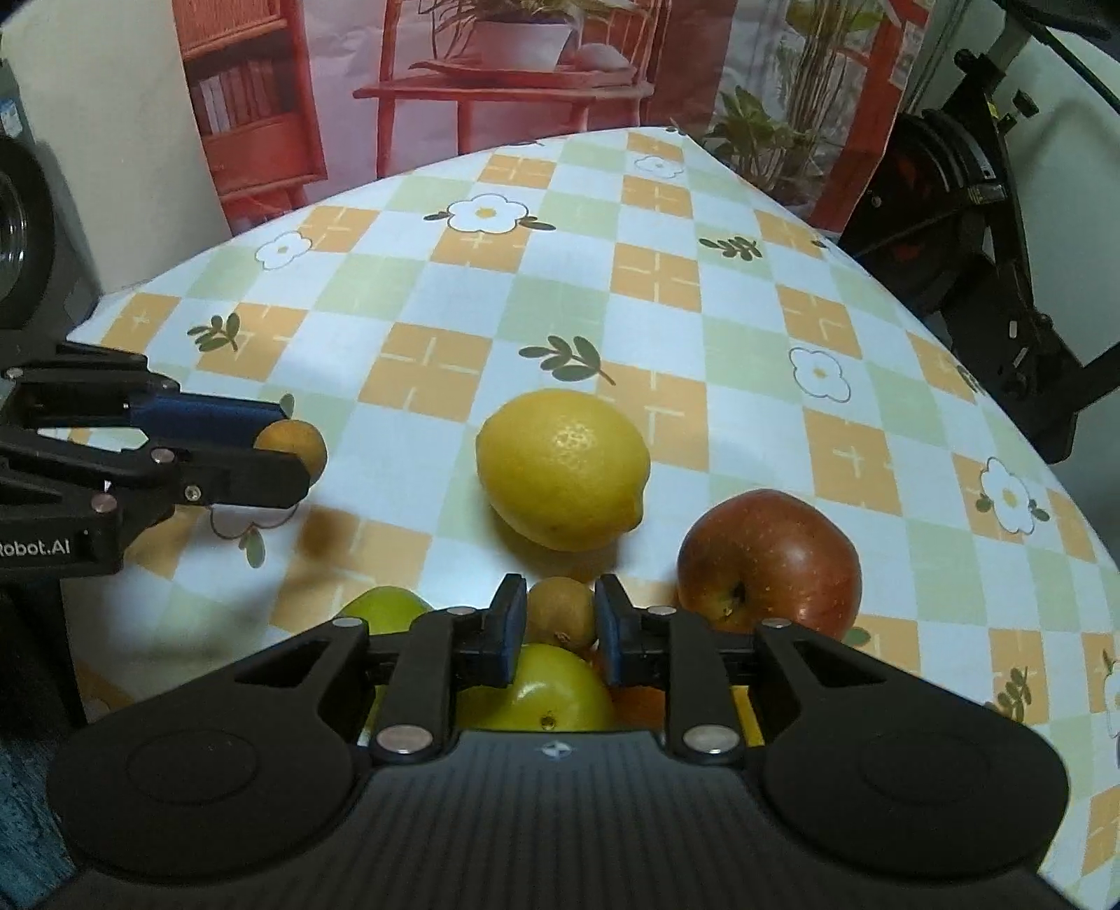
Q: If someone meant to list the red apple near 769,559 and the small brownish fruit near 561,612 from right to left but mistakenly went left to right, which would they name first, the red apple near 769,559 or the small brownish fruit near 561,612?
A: The small brownish fruit
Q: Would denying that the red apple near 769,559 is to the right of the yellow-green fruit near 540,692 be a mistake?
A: Yes
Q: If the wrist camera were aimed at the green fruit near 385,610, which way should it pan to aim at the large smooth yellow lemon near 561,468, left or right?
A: Right
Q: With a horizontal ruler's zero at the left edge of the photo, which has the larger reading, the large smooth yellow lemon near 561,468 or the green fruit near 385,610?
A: The large smooth yellow lemon
